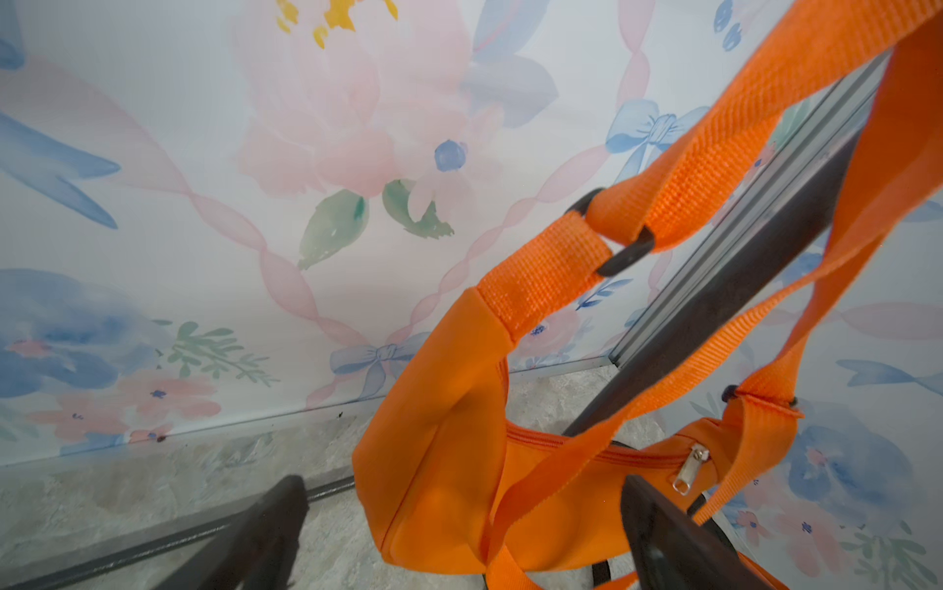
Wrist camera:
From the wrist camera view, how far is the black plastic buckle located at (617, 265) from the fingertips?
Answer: I estimate 7.4cm.
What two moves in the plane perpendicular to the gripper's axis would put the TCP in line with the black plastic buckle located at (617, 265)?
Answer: Shift 4.4cm right and 5.4cm up.
